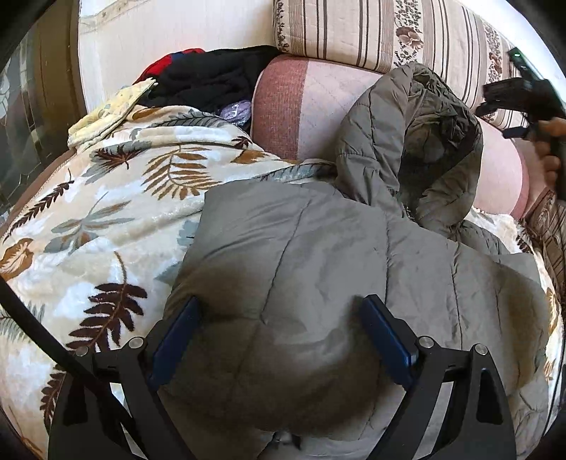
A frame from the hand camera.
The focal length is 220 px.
[INFO] leaf-print blanket (x, y): (107,219)
[INFO] the pink bolster at (303,105) range from camera: 343 millimeters
